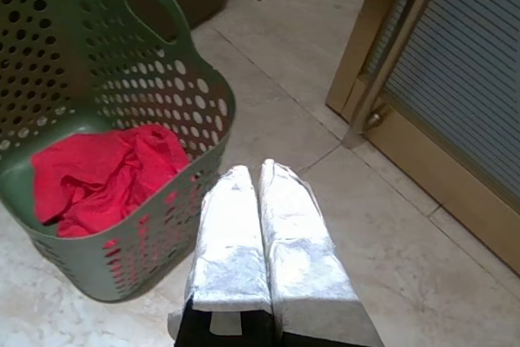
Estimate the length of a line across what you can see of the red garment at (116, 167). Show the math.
Real size ≈ 24.8 cm
Endpoints: (34, 209), (178, 137)
Apparent size = √((178 − 34)² + (209 − 137)²) = 161 px
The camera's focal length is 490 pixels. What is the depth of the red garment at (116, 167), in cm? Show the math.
Distance from the camera = focal length × real size ÷ apparent size = 490 × 24.8 ÷ 161 = 75.5 cm
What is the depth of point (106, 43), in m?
0.698
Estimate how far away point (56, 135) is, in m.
0.836
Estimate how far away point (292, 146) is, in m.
0.882
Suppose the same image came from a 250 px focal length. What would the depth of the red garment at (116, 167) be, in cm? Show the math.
Distance from the camera = focal length × real size ÷ apparent size = 250 × 24.8 ÷ 161 = 38.5 cm
